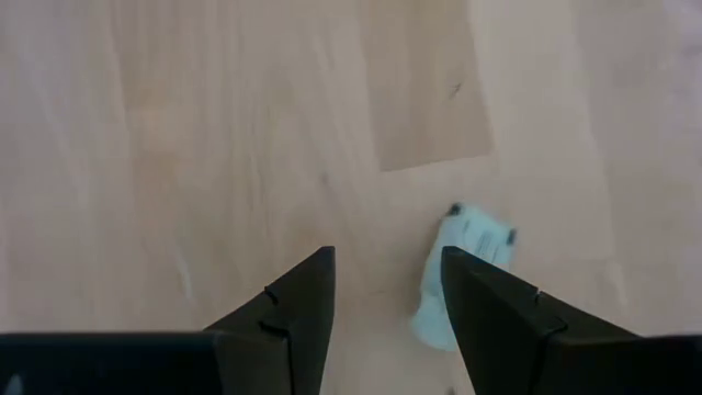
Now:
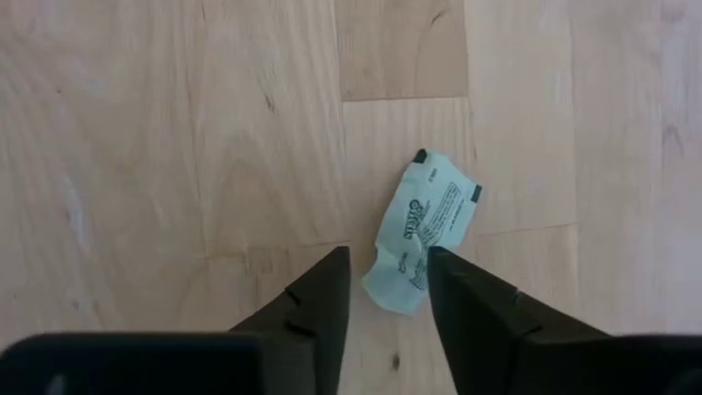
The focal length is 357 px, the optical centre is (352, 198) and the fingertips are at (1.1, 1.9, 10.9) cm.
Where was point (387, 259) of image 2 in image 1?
[430, 301]
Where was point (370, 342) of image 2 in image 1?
[425, 379]
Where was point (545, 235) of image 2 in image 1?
[587, 270]
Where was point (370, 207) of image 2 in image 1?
[412, 258]
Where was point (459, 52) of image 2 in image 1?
[479, 118]
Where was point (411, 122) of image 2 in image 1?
[443, 182]
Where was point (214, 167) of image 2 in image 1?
[282, 234]
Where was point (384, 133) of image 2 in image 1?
[419, 193]
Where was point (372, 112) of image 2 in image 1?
[407, 177]
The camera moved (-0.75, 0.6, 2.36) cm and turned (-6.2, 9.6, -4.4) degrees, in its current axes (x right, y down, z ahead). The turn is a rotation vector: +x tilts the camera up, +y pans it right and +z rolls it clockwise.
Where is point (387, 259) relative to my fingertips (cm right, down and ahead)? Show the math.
Match in image 1: (430, 301)
Lens distortion: small
Without the rotation = (430, 301) rotated by (6.2, -9.6, 4.4) degrees = (362, 262)
Shift in x = 362 - 387 = -25 px
Pixels from centre = 362 - 352 = 10 px
Depth = (focal length * move right - pixels from centre * move ahead) / shift = (357 * (-0.75) - 10 * 2.36) / (-25) = (-267.75 - 23.6) / (-25) = -291.35 / (-25) = 11.7 cm
Right of the camera = (x - centre x) * depth / focal length = (387 - 352) * 11.7 / 357 = 1.1 cm
Down from the camera = (y - centre y) * depth / focal length = (259 - 198) * 11.7 / 357 = 2.0 cm
Offset = (right, down, depth) - fingertips = (1.1, 2.0, 11.7) - (1.1, 1.9, 10.9) = (0.0, 0.1, 0.8) cm
Between the fingers? maybe
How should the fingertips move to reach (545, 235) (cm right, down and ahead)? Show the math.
Match in image 1: (587, 270)
Lens distortion: small
Without the rotation = (587, 270) rotated by (6.2, -9.6, 4.4) degrees = (502, 240)
Shift in x = 502 - 545 = -43 px
Pixels from centre = 502 - 352 = 150 px
Depth = (focal length * move right - pixels from centre * move ahead) / shift = (357 * (-0.75) - 150 * 2.36) / (-43) = (-267.75 - 354) / (-43) = -621.75 / (-43) = 14.5 cm
Right of the camera = (x - centre x) * depth / focal length = (545 - 352) * 14.5 / 357 = 7.8 cm
Down from the camera = (y - centre y) * depth / focal length = (235 - 198) * 14.5 / 357 = 1.5 cm
Offset = (right, down, depth) - fingertips = (7.8, 1.5, 14.5) - (1.1, 1.9, 10.9) = (6.7, -0.4, 3.6) cm
Between the fingers? no
